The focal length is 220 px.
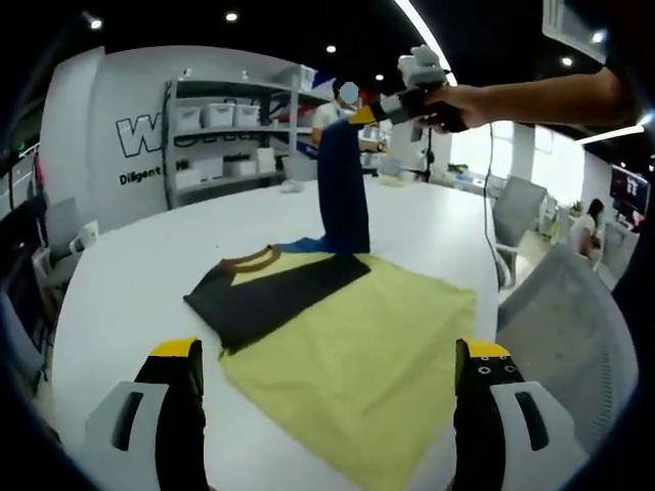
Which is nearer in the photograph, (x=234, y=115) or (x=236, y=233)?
(x=236, y=233)

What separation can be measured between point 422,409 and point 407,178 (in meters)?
1.934

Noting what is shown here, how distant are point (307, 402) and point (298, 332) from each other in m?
0.102

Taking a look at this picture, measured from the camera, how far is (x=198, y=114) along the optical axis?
151.6 centimetres

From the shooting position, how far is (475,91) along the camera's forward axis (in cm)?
20.7

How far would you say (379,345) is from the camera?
25.0cm

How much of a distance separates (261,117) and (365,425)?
132.03 inches

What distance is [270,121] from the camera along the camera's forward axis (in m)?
2.719

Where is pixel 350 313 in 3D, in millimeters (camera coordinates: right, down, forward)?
(27, 100, 306)

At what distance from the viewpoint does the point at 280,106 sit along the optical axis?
2.755 metres

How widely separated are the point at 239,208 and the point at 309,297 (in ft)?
2.040

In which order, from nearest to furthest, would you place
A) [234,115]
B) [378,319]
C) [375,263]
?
[378,319]
[375,263]
[234,115]

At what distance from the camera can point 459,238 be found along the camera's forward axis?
23.47 inches

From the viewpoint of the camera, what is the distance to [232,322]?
258 mm

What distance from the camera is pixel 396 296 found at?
0.344 meters

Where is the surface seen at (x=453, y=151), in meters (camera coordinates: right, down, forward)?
(3.068, -2.335, 4.479)

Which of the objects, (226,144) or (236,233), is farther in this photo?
(226,144)

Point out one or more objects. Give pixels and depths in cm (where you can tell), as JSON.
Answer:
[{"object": "shirt", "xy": [379, 389], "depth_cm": 19.1}, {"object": "blue sleeve", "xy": [343, 189], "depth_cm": 40.5}, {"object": "shelf", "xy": [174, 142]}, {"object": "white bench", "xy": [133, 276]}, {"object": "garment", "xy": [276, 292], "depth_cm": 33.9}]
